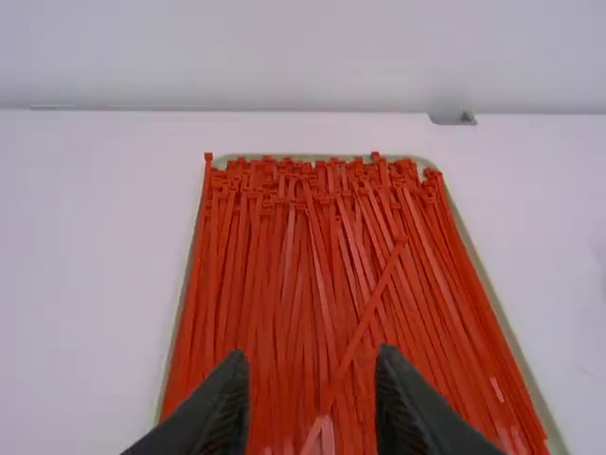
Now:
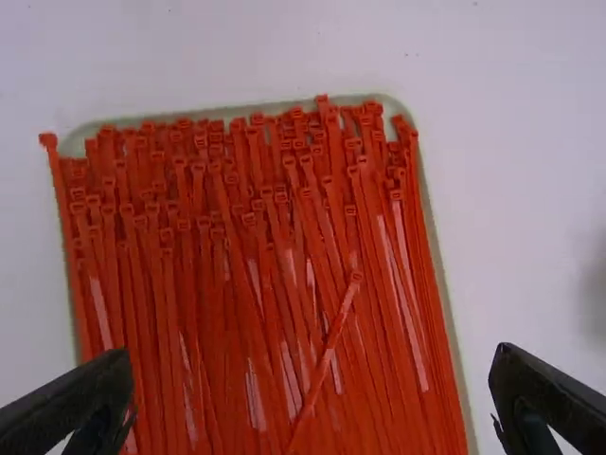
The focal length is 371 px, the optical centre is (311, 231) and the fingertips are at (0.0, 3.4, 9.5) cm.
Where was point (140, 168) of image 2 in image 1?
[257, 175]
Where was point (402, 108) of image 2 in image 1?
[430, 163]
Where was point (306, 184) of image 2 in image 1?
[364, 187]
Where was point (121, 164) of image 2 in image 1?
[246, 173]
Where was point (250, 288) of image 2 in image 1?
[321, 238]
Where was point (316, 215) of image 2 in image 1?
[371, 203]
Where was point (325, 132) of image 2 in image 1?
[377, 166]
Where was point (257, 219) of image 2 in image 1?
[330, 203]
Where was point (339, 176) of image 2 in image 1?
[387, 190]
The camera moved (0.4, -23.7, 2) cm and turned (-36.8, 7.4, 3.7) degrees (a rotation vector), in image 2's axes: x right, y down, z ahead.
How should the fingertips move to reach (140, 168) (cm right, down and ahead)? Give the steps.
Match in image 1: (257, 175)
Lens distortion: small
With the camera's turn undone = (257, 175) rotated by (36.8, -7.4, -3.7) degrees = (156, -146)
Disparity in y = -146 − 168 = -314 px
Pixels from centre = -146 − 231 = -377 px
Depth = (focal length × move down − pixels from centre × move ahead) / disparity = (371 × (-23.7) − (-377) × 2) / (-314) = (-8792.7 − (-754)) / (-314) = -8038.7 / (-314) = 25.6 cm
Right of the camera = (x − centre x) × depth / focal length = (140 − 311) × 25.6 / 371 = -11.8 cm
Down from the camera = (y − centre y) × depth / focal length = (168 − 231) × 25.6 / 371 = -4.3 cm
From the fingertips = (right, down, depth) − fingertips = (-11.8, -4.3, 25.6) − (0.0, 3.4, 9.5) = (-11.8, -7.7, 16.1) cm
If I closed now, would that point be between the fingertips? no
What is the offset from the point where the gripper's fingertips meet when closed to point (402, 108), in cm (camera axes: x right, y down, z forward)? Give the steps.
Match in image 1: (430, 163)
Lens distortion: small
With the camera's turn undone = (430, 163) rotated by (36.8, -7.4, -3.7) degrees = (401, -169)
Disparity in y = -169 − 108 = -277 px
Pixels from centre = -169 − 231 = -400 px
Depth = (focal length × move down − pixels from centre × move ahead) / disparity = (371 × (-23.7) − (-400) × 2) / (-277) = (-8792.7 − (-800)) / (-277) = -7992.7 / (-277) = 28.9 cm
Right of the camera = (x − centre x) × depth / focal length = (402 − 311) × 28.9 / 371 = 7.1 cm
Down from the camera = (y − centre y) × depth / focal length = (108 − 231) × 28.9 / 371 = -9.6 cm
From the fingertips = (right, down, depth) − fingertips = (7.1, -9.6, 28.9) − (0.0, 3.4, 9.5) = (7.1, -13.0, 19.4) cm
If I closed now, would that point be between the fingertips? no
